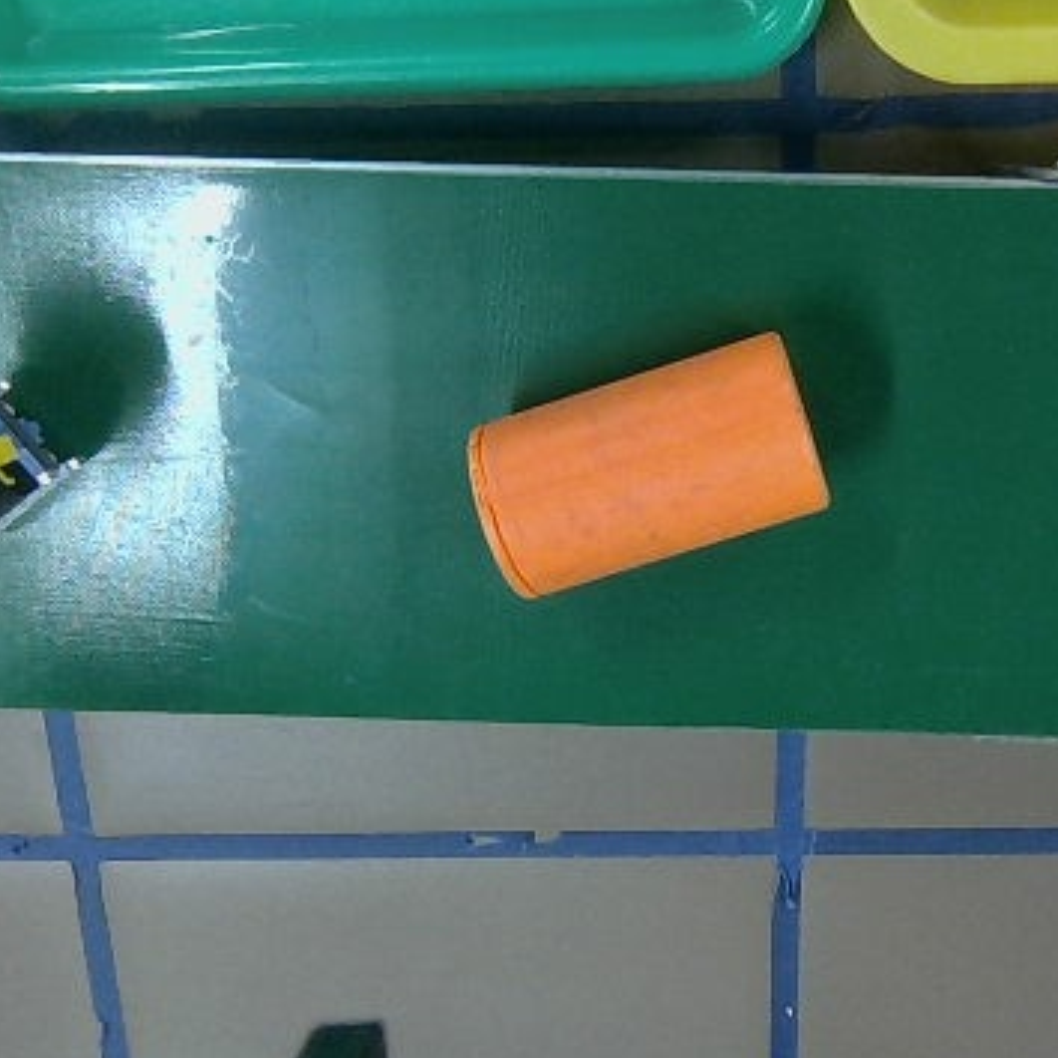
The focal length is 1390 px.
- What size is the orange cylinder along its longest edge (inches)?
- 3.2 in
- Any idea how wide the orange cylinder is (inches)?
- 1.7 in
